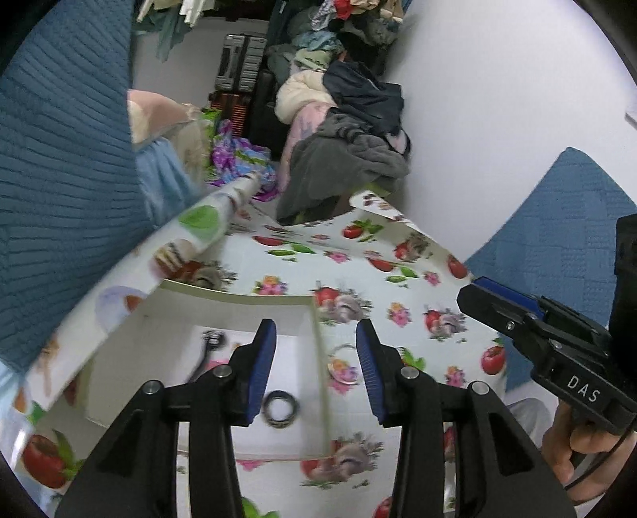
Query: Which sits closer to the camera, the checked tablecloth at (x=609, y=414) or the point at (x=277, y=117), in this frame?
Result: This image doesn't seem to have a checked tablecloth in it.
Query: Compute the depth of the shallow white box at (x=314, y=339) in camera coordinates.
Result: 26.0 cm
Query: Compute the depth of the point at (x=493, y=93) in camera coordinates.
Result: 48.8 cm
